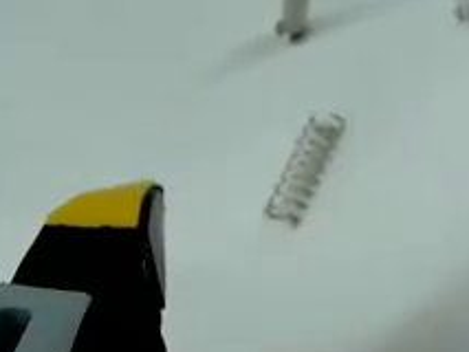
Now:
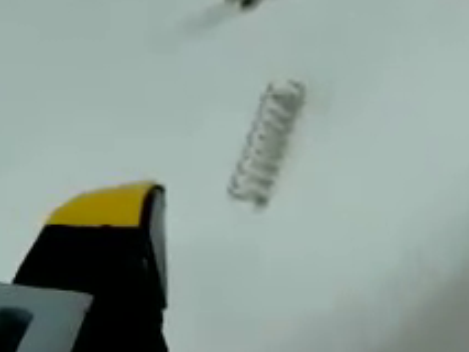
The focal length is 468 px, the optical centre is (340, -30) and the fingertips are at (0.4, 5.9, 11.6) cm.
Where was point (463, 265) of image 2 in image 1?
out of view
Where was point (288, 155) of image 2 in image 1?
[324, 182]
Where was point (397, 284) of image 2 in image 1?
[415, 307]
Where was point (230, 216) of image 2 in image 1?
[265, 234]
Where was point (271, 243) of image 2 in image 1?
[304, 262]
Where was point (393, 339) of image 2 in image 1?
out of view
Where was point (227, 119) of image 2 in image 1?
[269, 145]
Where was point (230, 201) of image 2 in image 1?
[266, 220]
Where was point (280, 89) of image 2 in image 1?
[322, 121]
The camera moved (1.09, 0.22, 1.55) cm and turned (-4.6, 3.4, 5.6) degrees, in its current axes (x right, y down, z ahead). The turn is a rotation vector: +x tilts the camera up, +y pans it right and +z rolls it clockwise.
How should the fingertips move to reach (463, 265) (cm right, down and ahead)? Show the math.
Same point in image 1: out of view, so can't triangulate
Estimated depth ≈ 14.8 cm
Right of the camera ≈ 4.7 cm
Down from the camera ≈ 11.2 cm
Offset = (right, down, depth) − fingertips = (4.7, 11.2, 14.8) − (0.4, 5.9, 11.6) = (4.3, 5.3, 3.2) cm
Between the fingers? no
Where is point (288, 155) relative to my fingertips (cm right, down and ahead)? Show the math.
Same point in image 1: (324, 182)
Lens distortion: too large to triangulate
Estimated depth ≈ 17.4 cm
Right of the camera ≈ -2.0 cm
Down from the camera ≈ 7.3 cm
Offset = (right, down, depth) − fingertips = (-2.0, 7.3, 17.4) − (0.4, 5.9, 11.6) = (-2.4, 1.4, 5.8) cm
Between the fingers? no
